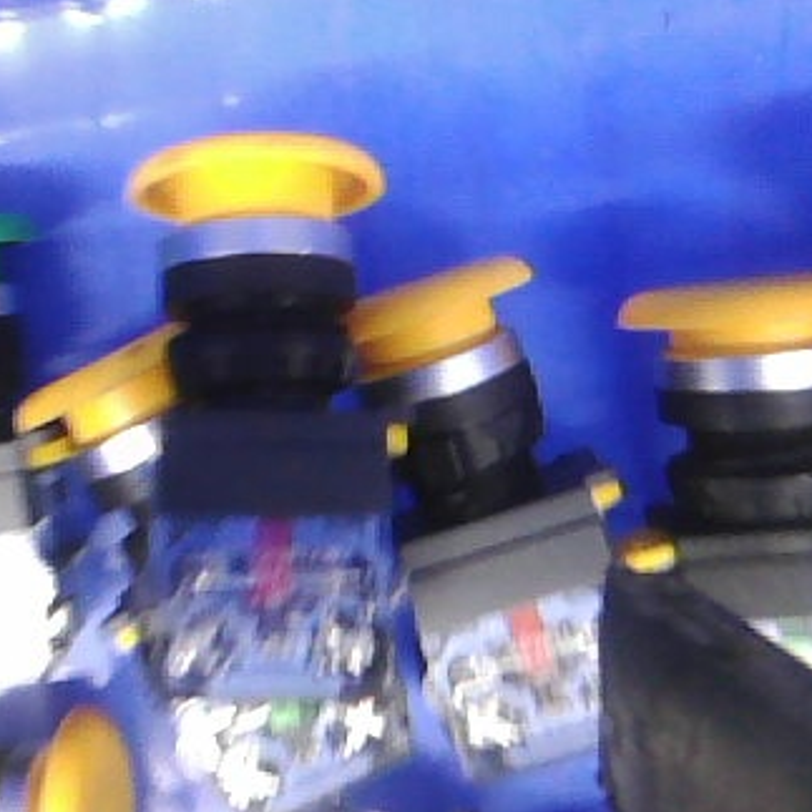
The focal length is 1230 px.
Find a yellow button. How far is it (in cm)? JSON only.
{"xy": [235, 172], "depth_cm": 17.3}
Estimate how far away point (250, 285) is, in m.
0.171
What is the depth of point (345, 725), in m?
0.194
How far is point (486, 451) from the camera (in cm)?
18.9
